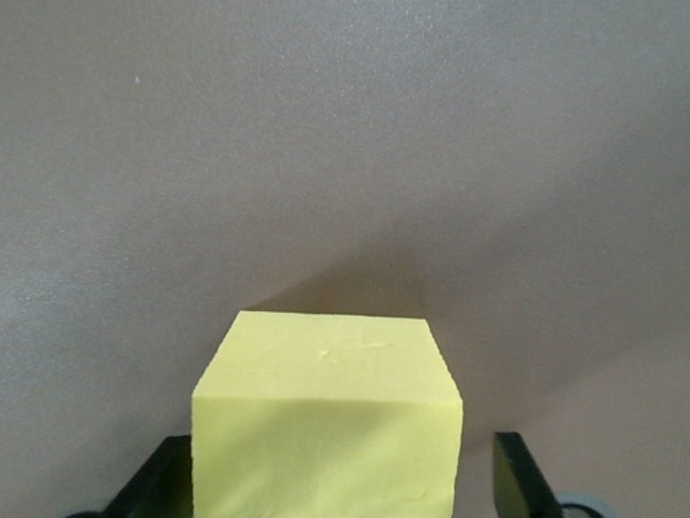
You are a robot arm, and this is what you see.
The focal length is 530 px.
the surface at [612, 360] minus the yellow block @ [328, 458] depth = 5.5 cm
lens-to-surface at [11, 281] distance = 17.5 cm
camera range to the surface at [555, 214] = 17.0 cm
camera range to the surface at [168, 192] = 16.9 cm
the surface at [679, 277] depth (from camera) = 17.4 cm
distant one of the surface at [577, 108], the surface at [645, 487] = the surface at [645, 487]
